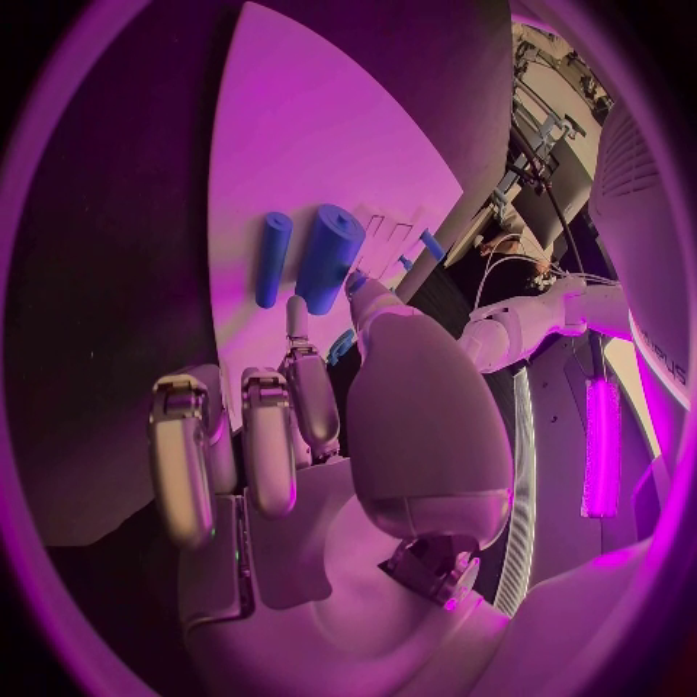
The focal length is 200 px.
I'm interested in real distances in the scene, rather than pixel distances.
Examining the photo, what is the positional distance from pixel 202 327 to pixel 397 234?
170 millimetres

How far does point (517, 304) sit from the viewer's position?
0.306 meters

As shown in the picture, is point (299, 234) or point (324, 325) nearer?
point (299, 234)

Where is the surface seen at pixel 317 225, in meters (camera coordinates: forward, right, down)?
(0.104, -0.014, -0.056)

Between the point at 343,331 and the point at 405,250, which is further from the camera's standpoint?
the point at 343,331

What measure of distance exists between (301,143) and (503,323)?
42.3 centimetres

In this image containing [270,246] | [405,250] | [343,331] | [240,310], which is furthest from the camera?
[343,331]

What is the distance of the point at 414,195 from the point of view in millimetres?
171

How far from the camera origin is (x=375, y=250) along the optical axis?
172mm

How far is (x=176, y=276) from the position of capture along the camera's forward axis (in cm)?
7.4

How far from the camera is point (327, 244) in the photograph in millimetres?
104

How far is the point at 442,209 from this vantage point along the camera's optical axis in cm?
25.5

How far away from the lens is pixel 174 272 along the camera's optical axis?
72mm

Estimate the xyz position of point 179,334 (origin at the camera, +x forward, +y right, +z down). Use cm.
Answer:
(9.7, -10.1, -0.7)

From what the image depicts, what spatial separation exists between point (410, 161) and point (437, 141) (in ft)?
0.142

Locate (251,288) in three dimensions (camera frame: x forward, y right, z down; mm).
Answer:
(117, -59, -31)

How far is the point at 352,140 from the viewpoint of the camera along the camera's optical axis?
0.085 meters

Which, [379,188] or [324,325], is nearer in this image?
[379,188]

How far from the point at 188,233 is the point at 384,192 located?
139 millimetres

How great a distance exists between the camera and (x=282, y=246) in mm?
91

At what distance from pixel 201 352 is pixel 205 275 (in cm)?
5.8

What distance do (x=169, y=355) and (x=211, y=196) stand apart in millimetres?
89

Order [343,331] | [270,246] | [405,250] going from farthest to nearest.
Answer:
[343,331]
[405,250]
[270,246]
